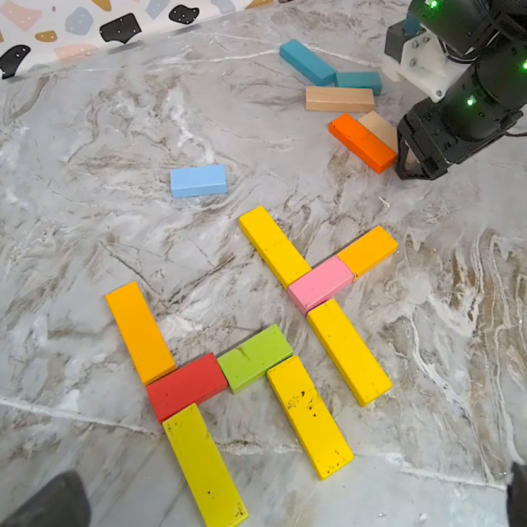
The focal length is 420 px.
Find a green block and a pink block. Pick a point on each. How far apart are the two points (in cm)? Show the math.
Green block: pixel (262, 352), depth: about 36.6 cm
Pink block: pixel (330, 278), depth: about 40.6 cm
Offset across the image: about 8.4 cm
Depth offset = 40.6 - 36.6 = 4.0 cm
Distance = sqrt(offset across the image^2 + depth offset^2) = sqrt(8.4^2 + 4.0^2) = 9.3 cm
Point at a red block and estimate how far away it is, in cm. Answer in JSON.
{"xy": [195, 383], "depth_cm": 34.9}
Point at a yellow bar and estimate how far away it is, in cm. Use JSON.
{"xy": [216, 496], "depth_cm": 30.9}
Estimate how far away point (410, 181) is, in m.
0.492
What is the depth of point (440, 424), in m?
0.356
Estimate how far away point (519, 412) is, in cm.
36.5
